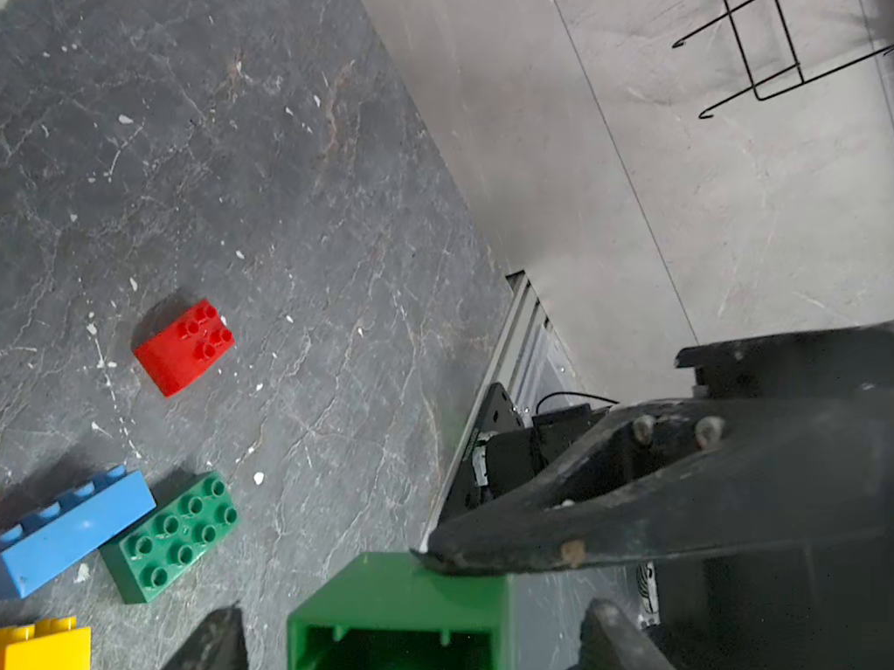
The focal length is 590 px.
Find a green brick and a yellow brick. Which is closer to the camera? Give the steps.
Green brick: at (172, 537), depth ≈ 29.7 cm
Yellow brick: at (38, 653), depth ≈ 23.0 cm
Comparison: 23.0 < 29.7
Closer: yellow brick
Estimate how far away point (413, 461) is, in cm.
51.2
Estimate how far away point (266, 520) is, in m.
0.371
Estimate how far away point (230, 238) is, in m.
0.414
